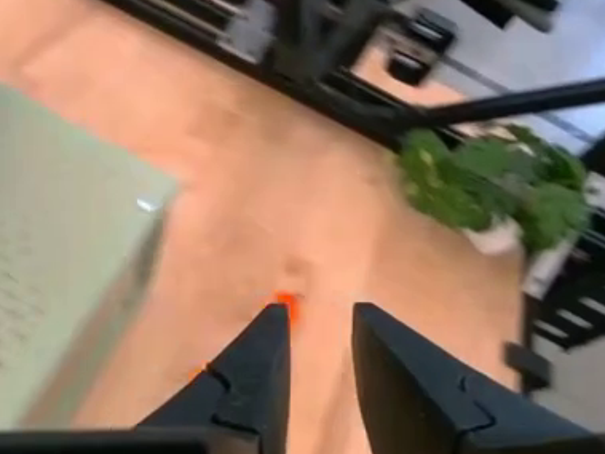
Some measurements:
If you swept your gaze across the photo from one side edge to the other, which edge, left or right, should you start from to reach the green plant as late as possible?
left
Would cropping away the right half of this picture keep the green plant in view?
no
